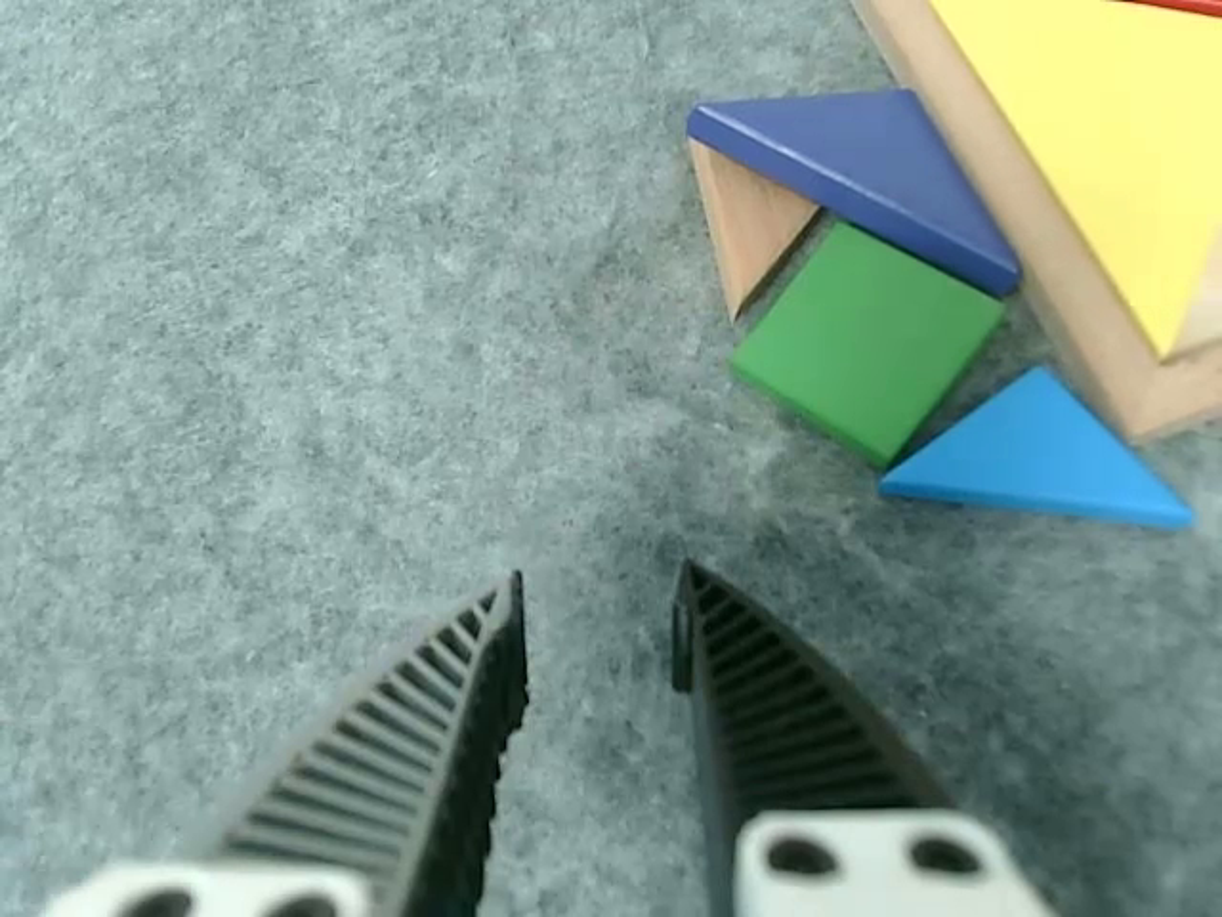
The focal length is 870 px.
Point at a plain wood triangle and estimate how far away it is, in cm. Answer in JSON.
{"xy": [755, 218], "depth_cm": 16.3}
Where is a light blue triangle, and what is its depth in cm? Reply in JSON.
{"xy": [1041, 457], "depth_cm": 13.5}
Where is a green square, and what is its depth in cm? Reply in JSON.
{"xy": [869, 342], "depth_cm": 14.8}
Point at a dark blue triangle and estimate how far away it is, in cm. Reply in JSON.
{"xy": [869, 161], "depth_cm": 15.6}
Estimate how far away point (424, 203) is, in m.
0.19
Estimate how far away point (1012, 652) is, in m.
0.13
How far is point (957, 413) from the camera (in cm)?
14.8
